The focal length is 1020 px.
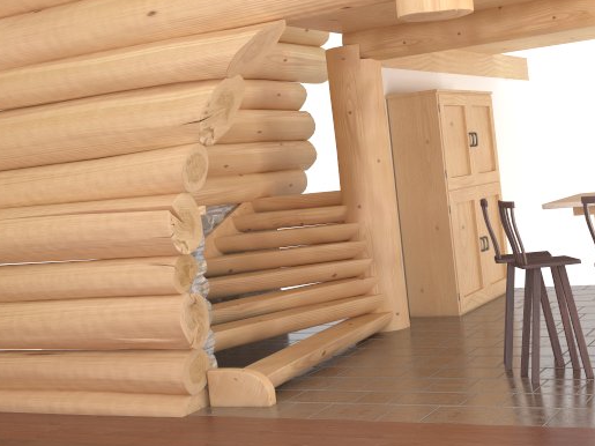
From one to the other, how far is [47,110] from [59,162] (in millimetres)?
431

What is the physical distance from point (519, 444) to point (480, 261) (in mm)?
5700

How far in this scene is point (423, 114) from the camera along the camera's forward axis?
10.9m

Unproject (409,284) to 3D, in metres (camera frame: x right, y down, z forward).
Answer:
(1.21, 0.66, 11.15)

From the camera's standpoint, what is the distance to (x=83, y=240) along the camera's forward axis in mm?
7818

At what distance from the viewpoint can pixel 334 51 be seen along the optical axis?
10317 millimetres

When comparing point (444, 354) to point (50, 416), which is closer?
point (50, 416)

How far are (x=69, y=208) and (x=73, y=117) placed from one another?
0.71m

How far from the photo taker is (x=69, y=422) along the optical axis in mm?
7752

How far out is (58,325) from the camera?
26.4ft

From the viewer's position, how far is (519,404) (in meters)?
6.88

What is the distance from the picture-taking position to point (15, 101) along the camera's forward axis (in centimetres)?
823

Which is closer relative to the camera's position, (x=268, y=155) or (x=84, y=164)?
(x=84, y=164)

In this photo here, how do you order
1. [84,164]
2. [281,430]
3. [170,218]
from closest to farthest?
[281,430], [170,218], [84,164]

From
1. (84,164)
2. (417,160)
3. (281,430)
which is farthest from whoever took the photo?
(417,160)

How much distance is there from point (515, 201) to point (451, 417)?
8551 mm

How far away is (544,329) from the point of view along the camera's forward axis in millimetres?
9550

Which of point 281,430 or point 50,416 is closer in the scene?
point 281,430

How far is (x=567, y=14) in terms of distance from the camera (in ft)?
30.3

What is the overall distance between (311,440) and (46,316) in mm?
2694

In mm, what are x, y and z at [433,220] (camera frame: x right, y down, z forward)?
(1451, -34, 10943)

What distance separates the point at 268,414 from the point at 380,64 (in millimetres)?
4464

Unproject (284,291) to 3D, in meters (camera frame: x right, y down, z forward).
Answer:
(-0.12, 0.65, 9.83)
